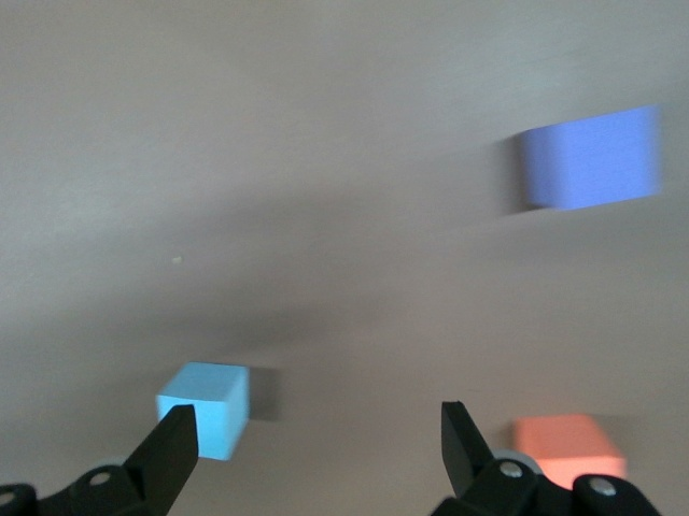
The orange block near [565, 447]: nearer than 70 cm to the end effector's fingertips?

yes

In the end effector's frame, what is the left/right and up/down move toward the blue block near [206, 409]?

left 10.9 cm, then down 9.1 cm

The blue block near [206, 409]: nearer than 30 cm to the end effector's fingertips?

yes

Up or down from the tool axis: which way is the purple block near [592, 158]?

up

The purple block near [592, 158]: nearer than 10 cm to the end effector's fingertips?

no

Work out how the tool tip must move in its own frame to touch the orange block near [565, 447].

right 20.5 cm, then down 12.8 cm, then forward 18.3 cm

